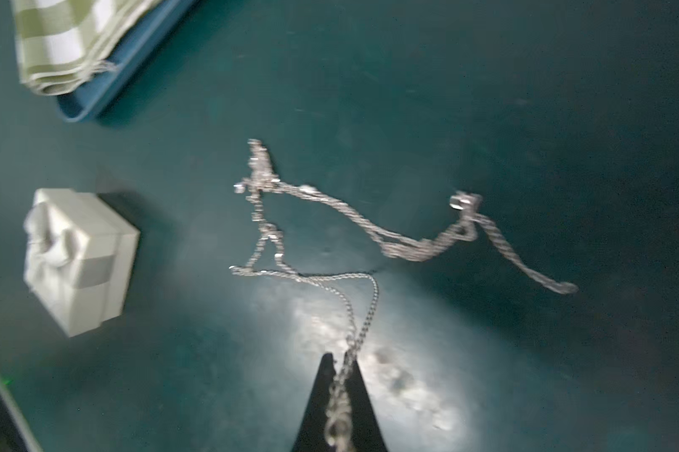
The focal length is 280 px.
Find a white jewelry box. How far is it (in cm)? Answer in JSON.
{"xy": [82, 240], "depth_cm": 18.2}
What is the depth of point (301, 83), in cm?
15.5
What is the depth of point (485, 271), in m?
0.12
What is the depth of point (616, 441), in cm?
10.0
